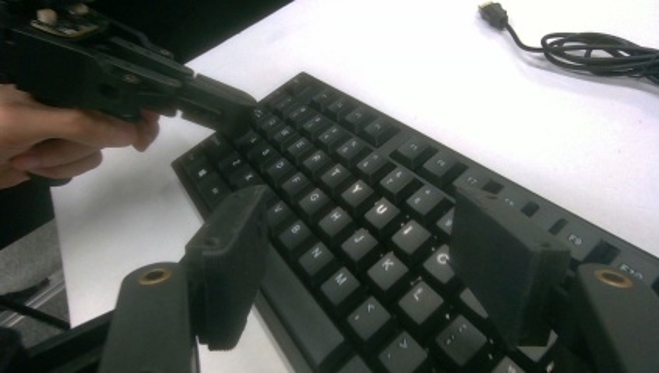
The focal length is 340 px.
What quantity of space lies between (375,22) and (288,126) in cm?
18.7

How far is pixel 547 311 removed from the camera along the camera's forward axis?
6.7cm

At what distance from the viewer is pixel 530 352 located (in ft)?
0.365

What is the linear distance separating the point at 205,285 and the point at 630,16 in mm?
335

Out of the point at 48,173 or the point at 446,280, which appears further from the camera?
the point at 48,173

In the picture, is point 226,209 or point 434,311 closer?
point 226,209

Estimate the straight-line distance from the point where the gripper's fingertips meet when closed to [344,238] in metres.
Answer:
0.056

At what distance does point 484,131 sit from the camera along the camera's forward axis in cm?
21.0

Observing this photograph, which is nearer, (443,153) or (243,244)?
(243,244)

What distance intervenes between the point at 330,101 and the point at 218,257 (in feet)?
0.618

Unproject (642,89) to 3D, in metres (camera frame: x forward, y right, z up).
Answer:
(0.199, 0.185, 0.057)

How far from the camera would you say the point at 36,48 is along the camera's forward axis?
0.159 meters

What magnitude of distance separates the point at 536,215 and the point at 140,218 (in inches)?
9.63

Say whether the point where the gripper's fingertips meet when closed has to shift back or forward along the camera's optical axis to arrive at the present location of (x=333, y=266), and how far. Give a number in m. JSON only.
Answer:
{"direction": "forward", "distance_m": 0.044}

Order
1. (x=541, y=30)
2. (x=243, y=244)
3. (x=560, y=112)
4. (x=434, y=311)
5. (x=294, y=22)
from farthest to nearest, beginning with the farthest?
(x=294, y=22)
(x=541, y=30)
(x=560, y=112)
(x=434, y=311)
(x=243, y=244)

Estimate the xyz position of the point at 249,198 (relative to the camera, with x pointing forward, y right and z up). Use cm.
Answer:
(9.2, -2.2, -0.3)

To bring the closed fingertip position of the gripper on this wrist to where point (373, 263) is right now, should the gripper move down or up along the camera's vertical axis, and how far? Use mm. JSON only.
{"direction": "down", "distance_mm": 28}

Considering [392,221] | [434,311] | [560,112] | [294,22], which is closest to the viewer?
[434,311]

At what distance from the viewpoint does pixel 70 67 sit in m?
0.165

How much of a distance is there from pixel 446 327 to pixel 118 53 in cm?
22.4

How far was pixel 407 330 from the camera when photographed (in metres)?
0.132

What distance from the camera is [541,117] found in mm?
205

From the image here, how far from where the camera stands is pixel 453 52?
275 millimetres

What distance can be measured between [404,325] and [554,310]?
0.075m

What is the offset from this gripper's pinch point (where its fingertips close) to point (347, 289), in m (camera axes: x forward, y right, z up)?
(0.032, -0.001, -0.038)

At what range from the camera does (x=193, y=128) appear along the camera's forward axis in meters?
0.301

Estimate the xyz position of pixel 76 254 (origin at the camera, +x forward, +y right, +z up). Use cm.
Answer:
(23.5, -17.7, -4.7)
